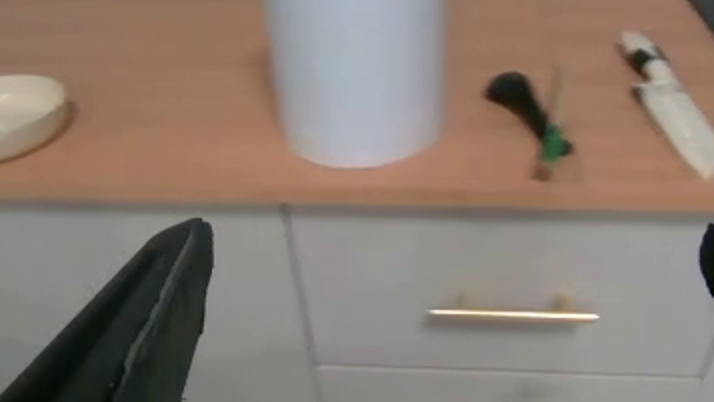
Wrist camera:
Question: Looking at this photo, what's the depth of the spot at (557,59)? Use a full sentence.
Answer: Along the camera's viewing axis, the spot at (557,59) is 67.1 centimeters out.

Question: Report the point-to-point distance between the spot at (637,65) and the spot at (345,213). Use a full sentence.
Answer: The spot at (345,213) lies at a distance from the spot at (637,65) of about 33.4 centimeters.

Question: How far from the camera would you say the spot at (285,301) is? Use a full sentence.
Answer: Looking through the camera, the spot at (285,301) is about 60.4 centimeters away.

Question: camera to the spot at (345,213) distance pls
Use a full sentence.
Answer: The depth of the spot at (345,213) is 53.2 centimeters.

Question: depth from camera for the spot at (637,65)
Use a full sentence.
Answer: The spot at (637,65) has a depth from the camera of 63.4 centimeters.

